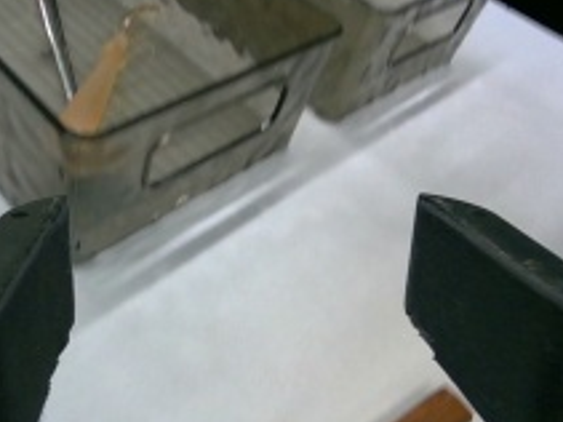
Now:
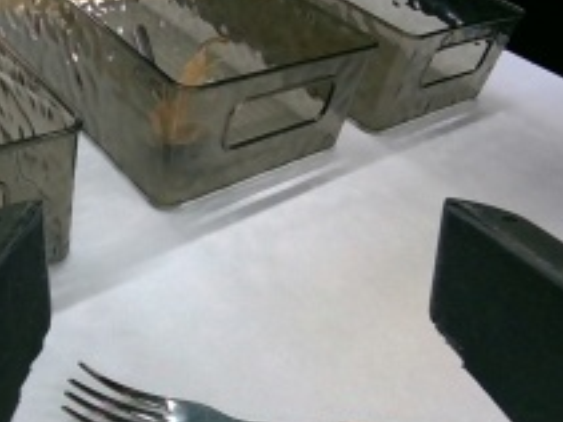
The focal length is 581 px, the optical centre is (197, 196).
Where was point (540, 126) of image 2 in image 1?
[518, 97]
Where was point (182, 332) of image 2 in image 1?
out of view
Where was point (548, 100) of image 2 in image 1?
[525, 59]
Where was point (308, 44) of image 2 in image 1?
[254, 19]
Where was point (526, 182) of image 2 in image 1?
[506, 178]
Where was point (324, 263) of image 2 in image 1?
[275, 325]
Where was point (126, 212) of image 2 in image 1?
hidden
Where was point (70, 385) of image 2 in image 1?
out of view
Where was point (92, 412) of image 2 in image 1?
out of view
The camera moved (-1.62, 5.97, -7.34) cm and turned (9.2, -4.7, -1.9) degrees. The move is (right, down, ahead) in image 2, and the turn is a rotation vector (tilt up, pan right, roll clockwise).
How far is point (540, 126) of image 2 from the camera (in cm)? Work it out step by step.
In image 1: (518, 97)
Lens distortion: small
Corrected for the turn = (518, 97) rotated by (-9.2, 4.7, 1.9) degrees = (580, 201)
Parallax in y = 201 − 126 = 75 px
Pixels from centre = 201 − 196 = 5 px
Depth = (focal length × move down − pixels from centre × move ahead) ÷ parallax = (581 × 5.97 − 5 × (-7.34)) ÷ 75 = (3468.57 − (-36.7)) ÷ 75 = 3505.27 ÷ 75 = 46.7 cm
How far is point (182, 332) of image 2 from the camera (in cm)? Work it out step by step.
In image 1: out of view, so can't triangulate
Depth ≈ 25.4 cm
